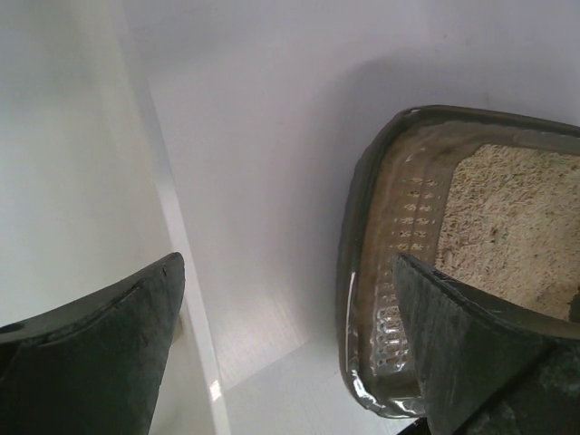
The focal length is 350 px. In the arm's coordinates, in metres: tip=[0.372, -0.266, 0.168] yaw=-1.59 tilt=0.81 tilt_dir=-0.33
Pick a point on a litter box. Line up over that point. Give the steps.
Litter box: pixel (403, 172)
Going straight down, the gripper lands at: (233, 221)
Gap right in the image ≈ 0.112 m
Gap up in the image ≈ 0.039 m
Image right, in the arm's axes = (cos(yaw), sin(yaw)) = (cos(-1.59), sin(-1.59)) = (-0.019, -1.000)
Image up, in the arm's axes = (-sin(yaw), cos(yaw)) = (1.000, -0.019)
Move = gap right × image right + gap up × image up = 0.112 × (-0.019, -1.000) + 0.039 × (1.000, -0.019) = (0.037, -0.113) m
Goal = tip + move = (0.372, -0.266) + (0.037, -0.113) = (0.409, -0.379) m
Length of the move = √(0.037² + (-0.113)²) = 0.119 m
Lined up to begin with (within 0.02 m)? 0.119 ≥ 0.02, so no
